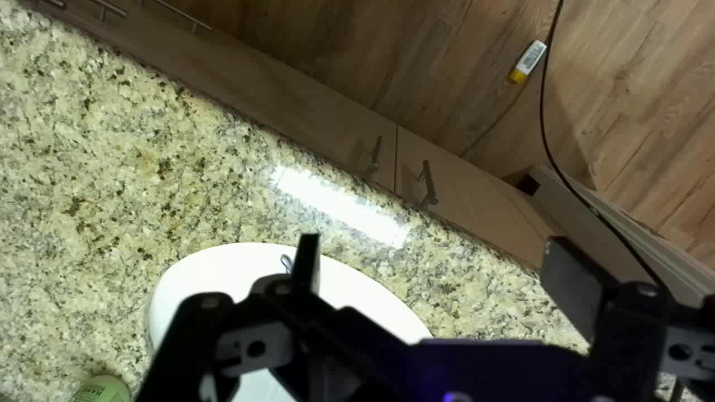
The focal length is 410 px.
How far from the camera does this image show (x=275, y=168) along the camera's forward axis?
452 mm

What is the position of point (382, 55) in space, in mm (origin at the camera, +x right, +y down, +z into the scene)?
(76, -442, 1228)

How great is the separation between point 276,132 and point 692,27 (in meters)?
1.27

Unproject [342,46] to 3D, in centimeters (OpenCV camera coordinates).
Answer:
(-4.6, -46.9, 123.1)

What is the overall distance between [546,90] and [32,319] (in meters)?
1.30

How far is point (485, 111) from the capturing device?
49.49 inches

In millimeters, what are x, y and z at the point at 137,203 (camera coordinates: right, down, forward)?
(-257, 1, 481)

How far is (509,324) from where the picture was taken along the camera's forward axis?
49.1 centimetres

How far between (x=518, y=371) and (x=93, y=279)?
22.61 inches

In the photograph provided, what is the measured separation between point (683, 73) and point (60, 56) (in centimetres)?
144.8

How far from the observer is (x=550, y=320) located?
19.05 inches

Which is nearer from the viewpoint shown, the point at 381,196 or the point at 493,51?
the point at 381,196

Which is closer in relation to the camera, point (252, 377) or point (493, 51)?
point (252, 377)

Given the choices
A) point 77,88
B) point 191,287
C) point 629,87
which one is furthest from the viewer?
point 629,87

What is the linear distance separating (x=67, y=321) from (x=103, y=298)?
7.2 cm

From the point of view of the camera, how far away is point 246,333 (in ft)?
0.36

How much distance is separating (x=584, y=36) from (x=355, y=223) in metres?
1.06

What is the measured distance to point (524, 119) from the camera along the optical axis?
125.4 centimetres

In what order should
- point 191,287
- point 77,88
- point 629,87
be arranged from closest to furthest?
point 77,88 → point 191,287 → point 629,87

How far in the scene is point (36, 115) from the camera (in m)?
0.45

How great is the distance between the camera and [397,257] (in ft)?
1.56

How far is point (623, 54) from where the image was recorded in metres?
1.16

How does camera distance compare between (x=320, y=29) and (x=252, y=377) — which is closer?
(x=252, y=377)
